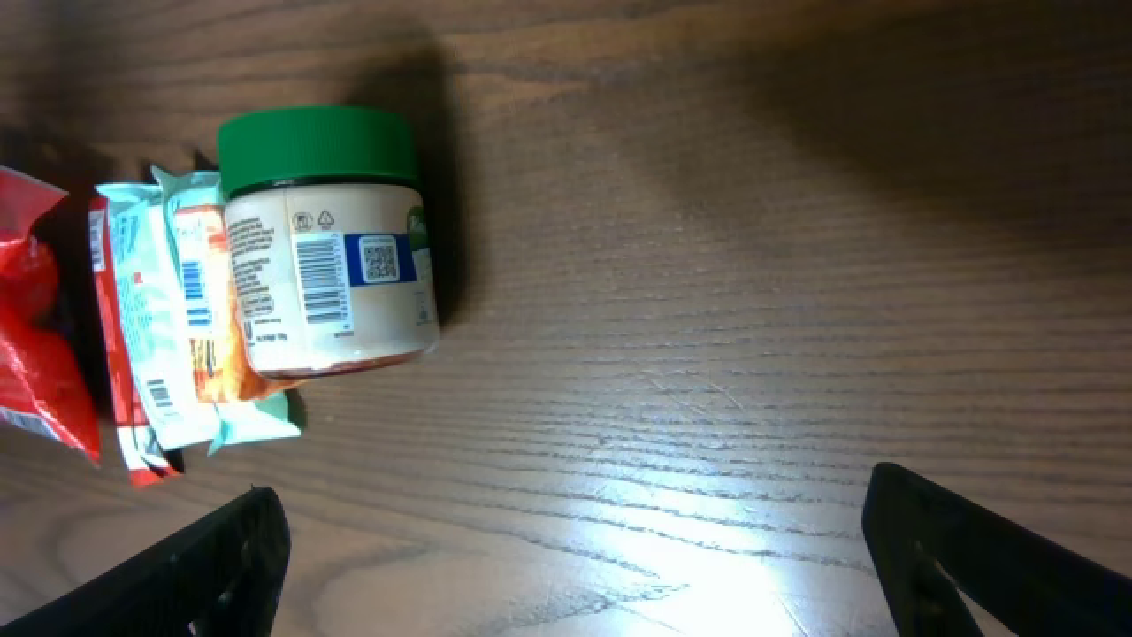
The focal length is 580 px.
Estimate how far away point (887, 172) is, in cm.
17.2
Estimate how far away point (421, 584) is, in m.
0.254
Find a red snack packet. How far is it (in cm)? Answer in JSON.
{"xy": [45, 399], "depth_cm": 29.1}
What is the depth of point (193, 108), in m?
0.273
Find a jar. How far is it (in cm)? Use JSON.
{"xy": [324, 213], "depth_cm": 18.0}
